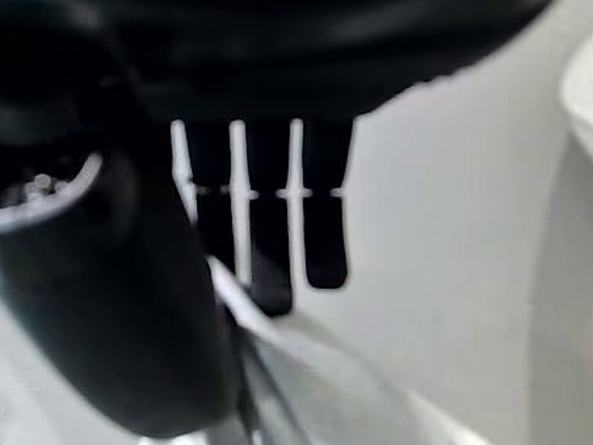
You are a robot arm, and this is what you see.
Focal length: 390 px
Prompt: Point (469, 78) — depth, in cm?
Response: 52.6 cm

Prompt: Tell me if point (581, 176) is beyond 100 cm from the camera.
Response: no

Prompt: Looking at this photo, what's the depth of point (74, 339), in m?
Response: 0.064 m

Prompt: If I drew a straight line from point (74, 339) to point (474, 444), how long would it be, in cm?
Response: 11.3 cm

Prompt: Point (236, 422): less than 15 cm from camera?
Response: yes

